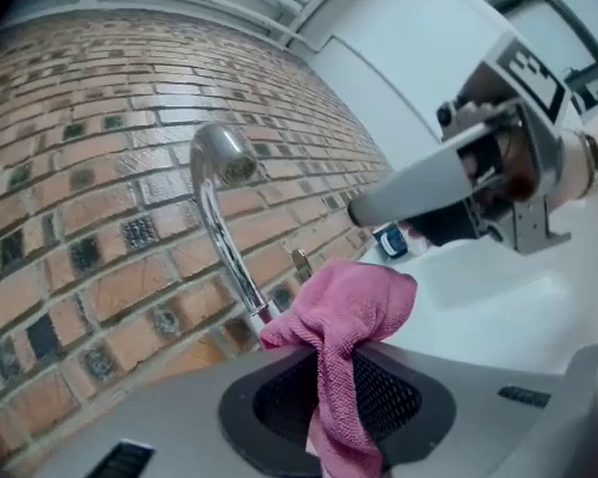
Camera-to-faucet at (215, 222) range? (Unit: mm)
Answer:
192
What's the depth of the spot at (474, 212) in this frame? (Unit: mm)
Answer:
109
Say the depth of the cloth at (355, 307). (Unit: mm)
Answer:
97
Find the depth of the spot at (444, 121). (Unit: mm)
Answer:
108
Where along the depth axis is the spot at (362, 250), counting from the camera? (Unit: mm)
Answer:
486
